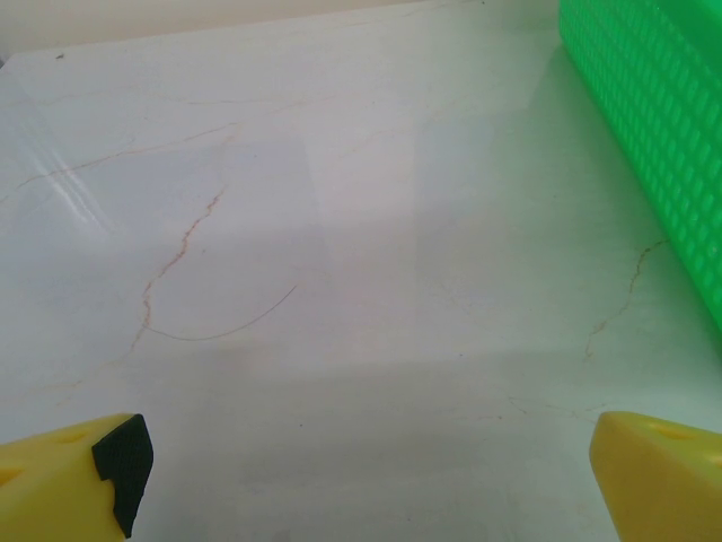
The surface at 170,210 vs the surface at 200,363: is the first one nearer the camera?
no
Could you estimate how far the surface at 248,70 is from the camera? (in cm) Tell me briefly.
32.4 centimeters, roughly.
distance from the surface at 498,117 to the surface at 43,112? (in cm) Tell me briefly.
Just about 31.2 centimeters.
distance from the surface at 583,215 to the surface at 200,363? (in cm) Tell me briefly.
Around 18.0 centimeters.
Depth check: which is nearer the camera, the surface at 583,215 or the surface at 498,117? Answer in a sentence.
I'd say the surface at 583,215.
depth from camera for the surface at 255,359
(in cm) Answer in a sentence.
I'd estimate 17.3 centimeters.
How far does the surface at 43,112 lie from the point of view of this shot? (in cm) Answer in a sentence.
I'd say 31.2 centimeters.
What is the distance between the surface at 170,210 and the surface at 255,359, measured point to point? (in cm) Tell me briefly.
Roughly 10.7 centimeters in a straight line.
